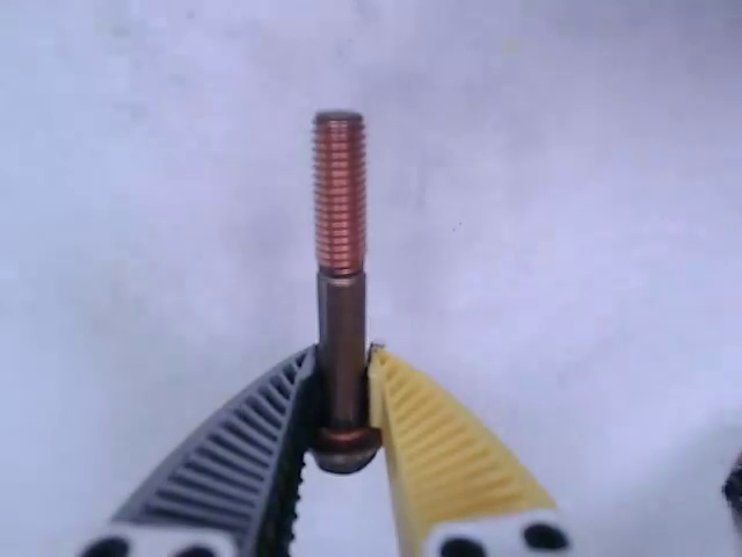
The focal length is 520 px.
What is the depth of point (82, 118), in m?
0.146
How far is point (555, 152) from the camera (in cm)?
15.1
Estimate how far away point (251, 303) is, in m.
0.169
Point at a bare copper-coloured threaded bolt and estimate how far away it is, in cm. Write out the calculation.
Position in the image: (339, 130)
Opposite edges: (338, 111), (341, 275)
Span in the image = sqrt((341 - 338)^2 + (275 - 111)^2) = 164 px
Actual span: about 3.4 cm
Distance = focal length * actual span / span in the image = 520 * 3.4 / 164 = 10.8 cm
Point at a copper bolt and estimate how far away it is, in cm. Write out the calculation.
Position in the image: (346, 443)
Opposite edges: (346, 111), (346, 472)
Span in the image = 472 - 111 = 361 px
Actual span: about 8.0 cm
Distance = focal length * actual span / span in the image = 520 * 8.0 / 361 = 11.5 cm
